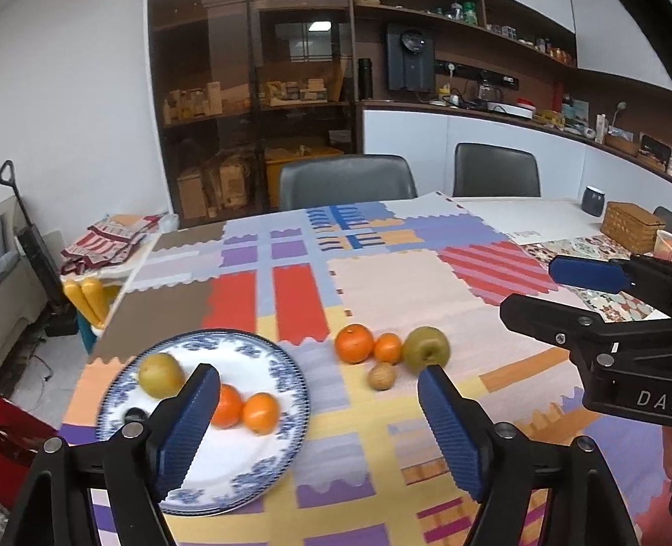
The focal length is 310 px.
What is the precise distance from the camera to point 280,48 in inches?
42.76

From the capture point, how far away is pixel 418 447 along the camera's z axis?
0.226 m

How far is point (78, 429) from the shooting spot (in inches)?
8.19

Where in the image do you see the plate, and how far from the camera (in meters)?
(267, 468), 0.200 meters

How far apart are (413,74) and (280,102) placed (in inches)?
29.53

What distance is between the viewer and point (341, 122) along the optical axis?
1296 millimetres

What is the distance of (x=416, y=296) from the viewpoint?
413 millimetres

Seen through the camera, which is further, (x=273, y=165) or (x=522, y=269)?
(x=273, y=165)

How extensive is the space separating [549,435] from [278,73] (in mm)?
1484

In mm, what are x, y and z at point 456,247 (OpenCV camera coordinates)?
(223, -48, 539)

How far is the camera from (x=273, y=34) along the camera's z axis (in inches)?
40.45

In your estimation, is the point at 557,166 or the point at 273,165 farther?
the point at 557,166

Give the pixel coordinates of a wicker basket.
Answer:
(632, 227)

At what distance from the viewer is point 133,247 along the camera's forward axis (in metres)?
1.128

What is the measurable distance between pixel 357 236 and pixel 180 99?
1114 mm

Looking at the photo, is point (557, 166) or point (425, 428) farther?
point (557, 166)

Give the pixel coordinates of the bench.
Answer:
[423, 428]

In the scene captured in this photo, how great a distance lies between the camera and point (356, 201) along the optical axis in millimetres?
783

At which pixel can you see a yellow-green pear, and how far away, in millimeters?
[160,374], 243 millimeters

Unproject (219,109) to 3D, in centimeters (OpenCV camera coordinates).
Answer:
(-48.4, -70.6, 112.0)

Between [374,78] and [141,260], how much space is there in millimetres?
1450
